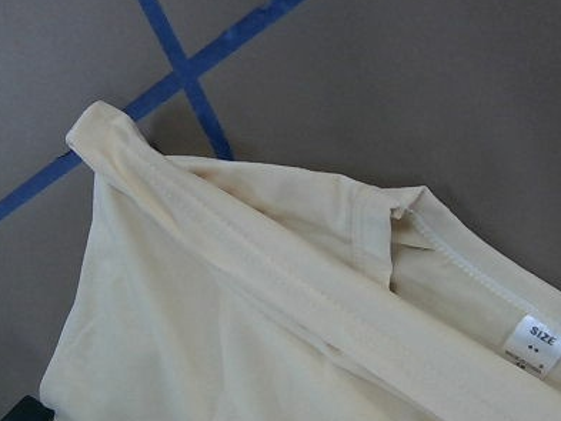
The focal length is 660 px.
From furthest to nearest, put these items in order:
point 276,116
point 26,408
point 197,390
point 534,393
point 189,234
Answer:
point 26,408
point 197,390
point 189,234
point 276,116
point 534,393

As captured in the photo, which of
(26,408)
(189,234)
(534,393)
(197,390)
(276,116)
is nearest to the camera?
(534,393)

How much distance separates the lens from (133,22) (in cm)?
33.4

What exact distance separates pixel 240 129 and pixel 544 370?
0.564ft

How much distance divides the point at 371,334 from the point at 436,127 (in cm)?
9.3

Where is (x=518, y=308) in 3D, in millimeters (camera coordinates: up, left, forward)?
(-40, -97, 267)

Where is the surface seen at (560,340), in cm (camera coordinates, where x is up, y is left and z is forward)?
(-5.2, -11.2, 26.1)

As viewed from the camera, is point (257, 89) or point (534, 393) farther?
point (257, 89)

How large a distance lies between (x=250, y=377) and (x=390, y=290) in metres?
0.091

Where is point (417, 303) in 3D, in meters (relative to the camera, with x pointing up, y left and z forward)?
(-0.040, -0.060, 0.285)

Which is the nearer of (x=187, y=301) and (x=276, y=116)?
(x=276, y=116)

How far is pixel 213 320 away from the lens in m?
0.333

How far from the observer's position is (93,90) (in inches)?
13.99

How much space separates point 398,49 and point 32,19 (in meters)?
0.210

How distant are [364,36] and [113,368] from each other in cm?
22.3

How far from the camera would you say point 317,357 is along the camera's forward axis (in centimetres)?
30.7

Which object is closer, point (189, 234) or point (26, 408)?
point (189, 234)

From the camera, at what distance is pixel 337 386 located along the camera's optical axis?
0.998ft

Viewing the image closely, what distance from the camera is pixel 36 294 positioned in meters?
0.411

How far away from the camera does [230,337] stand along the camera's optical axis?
1.083 ft

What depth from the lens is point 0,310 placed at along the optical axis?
0.430 metres

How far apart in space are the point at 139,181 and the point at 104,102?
0.056m

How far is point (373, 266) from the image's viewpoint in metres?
0.286
